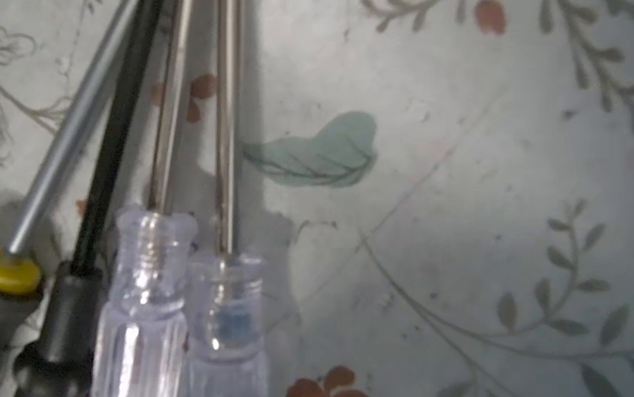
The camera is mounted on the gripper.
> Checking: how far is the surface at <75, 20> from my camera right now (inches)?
3.5
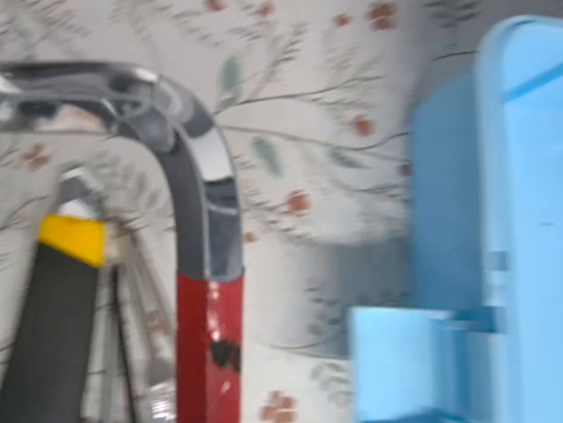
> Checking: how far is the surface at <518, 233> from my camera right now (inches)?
11.5
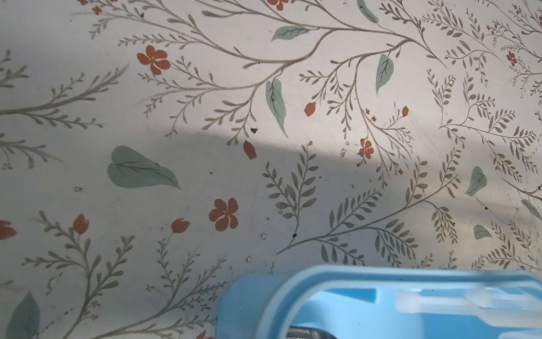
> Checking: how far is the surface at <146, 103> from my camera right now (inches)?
5.8
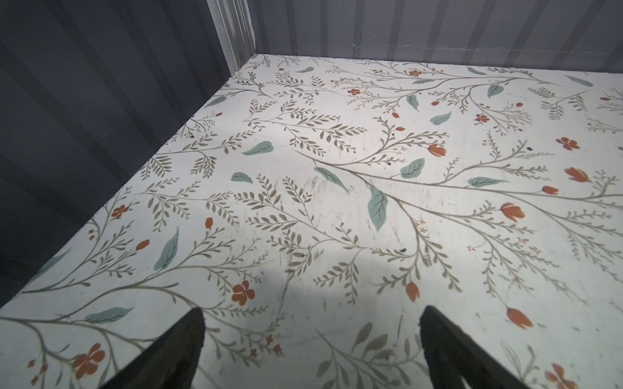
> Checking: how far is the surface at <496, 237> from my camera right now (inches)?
6.0
